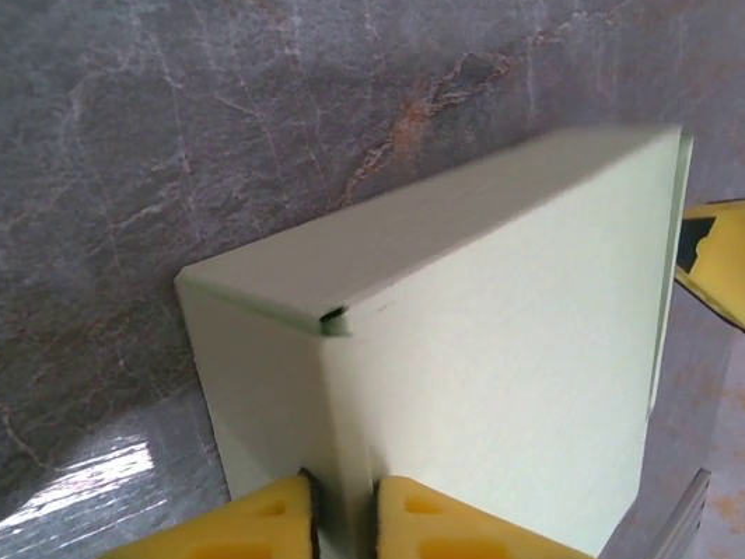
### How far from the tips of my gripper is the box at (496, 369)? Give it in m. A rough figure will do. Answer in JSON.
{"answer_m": 0.04}

